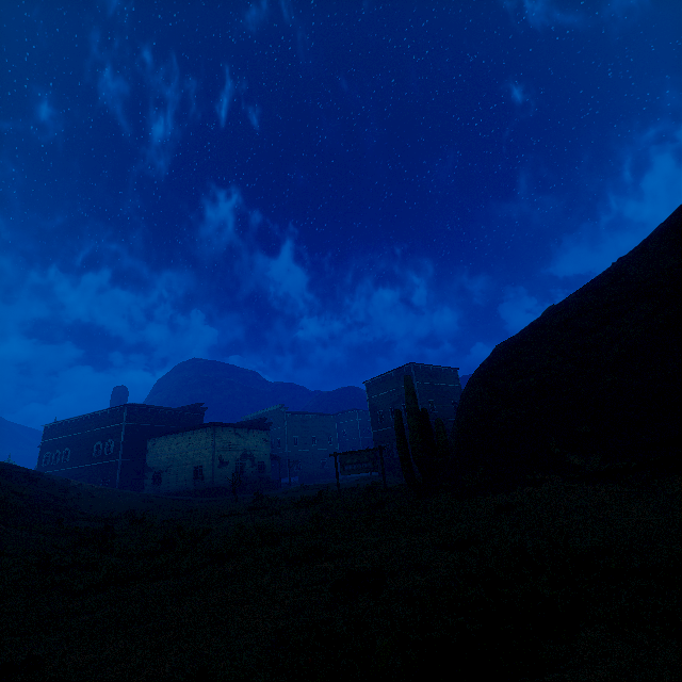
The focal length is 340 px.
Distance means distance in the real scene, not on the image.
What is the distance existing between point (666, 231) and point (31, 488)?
30.7 m

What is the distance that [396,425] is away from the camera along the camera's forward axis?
12.2 m

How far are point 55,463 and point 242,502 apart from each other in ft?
121

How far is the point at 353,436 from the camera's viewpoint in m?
76.8

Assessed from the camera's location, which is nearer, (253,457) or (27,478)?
(27,478)

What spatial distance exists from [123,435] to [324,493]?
3104cm

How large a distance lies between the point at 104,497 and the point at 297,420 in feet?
124

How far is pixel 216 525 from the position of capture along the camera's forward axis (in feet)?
36.8

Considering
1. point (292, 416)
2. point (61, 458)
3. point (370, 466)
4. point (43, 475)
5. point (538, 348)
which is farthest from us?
point (292, 416)

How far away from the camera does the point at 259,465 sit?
43.6 meters

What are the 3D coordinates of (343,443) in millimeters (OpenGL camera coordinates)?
(607, -23428, -77688)

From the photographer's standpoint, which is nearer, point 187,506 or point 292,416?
point 187,506

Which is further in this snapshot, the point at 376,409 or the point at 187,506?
the point at 376,409

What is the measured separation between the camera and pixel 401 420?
40.2 feet

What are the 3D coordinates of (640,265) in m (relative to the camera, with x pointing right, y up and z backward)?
(10.18, 2.55, -11.57)

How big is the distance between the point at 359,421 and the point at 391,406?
4023 centimetres

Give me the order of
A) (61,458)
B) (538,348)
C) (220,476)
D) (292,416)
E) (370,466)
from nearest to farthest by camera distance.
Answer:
(538,348) < (370,466) < (220,476) < (61,458) < (292,416)

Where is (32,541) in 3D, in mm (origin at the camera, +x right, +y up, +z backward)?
(-8467, -5513, -9359)

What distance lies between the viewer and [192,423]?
158 feet

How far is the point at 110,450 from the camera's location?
3922cm

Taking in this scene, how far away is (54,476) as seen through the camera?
2394 centimetres

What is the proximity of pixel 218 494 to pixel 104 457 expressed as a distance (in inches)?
603

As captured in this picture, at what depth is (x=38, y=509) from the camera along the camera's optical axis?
51.5 feet
